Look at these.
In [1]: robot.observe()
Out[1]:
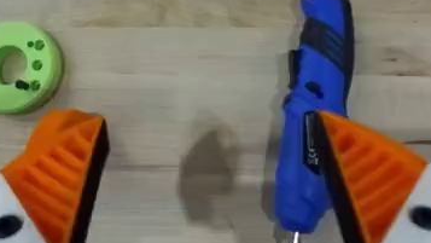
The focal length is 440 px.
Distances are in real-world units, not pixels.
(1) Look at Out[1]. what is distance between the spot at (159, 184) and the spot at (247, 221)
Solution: 3.3 inches
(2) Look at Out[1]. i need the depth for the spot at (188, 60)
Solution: 16.2 inches
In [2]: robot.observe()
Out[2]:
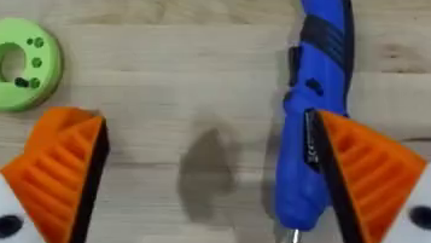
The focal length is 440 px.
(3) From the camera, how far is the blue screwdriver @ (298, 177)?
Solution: 13.8 inches
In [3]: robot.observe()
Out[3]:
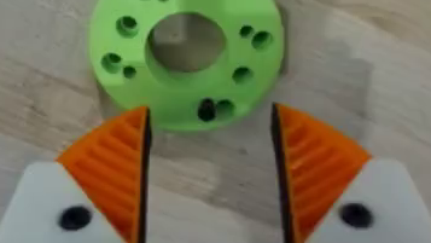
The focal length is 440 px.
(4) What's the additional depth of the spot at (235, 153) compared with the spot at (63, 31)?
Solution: 1.7 inches
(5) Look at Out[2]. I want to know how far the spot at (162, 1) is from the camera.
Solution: 16.5 inches
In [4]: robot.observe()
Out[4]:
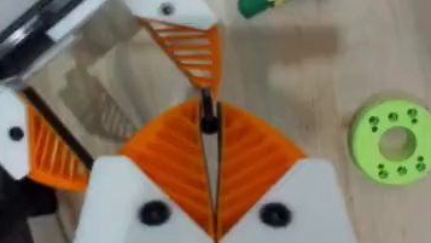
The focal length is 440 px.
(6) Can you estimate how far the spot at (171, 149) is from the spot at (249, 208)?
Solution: 1.9 inches
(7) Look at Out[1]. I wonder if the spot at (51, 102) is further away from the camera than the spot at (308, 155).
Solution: yes
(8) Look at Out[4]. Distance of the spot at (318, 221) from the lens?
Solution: 5.3 inches
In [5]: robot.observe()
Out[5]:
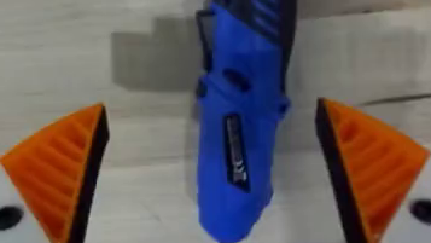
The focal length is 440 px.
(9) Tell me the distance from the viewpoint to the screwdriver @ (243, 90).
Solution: 9.7 inches
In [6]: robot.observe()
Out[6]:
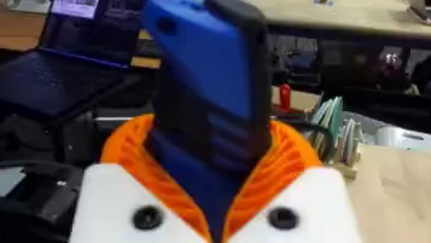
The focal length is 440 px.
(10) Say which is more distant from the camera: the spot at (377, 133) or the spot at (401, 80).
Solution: the spot at (401, 80)
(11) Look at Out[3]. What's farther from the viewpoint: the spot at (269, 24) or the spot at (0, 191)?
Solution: the spot at (0, 191)
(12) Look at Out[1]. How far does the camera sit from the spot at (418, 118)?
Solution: 15.5 inches
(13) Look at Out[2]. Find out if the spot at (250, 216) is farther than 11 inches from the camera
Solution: yes
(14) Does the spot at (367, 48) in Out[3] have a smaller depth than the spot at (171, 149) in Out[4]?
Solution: no
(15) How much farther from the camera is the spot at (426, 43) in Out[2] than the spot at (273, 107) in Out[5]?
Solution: 5.7 inches
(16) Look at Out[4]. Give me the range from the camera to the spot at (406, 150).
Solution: 18.3 inches
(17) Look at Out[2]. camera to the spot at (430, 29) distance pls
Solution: 15.7 inches
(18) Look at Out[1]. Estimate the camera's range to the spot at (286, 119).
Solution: 14.5 inches
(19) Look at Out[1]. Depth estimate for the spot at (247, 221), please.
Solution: 15.5 inches
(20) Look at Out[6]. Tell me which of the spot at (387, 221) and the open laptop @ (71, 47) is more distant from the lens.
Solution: the open laptop @ (71, 47)
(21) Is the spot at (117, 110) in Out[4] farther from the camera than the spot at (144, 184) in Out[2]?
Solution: yes
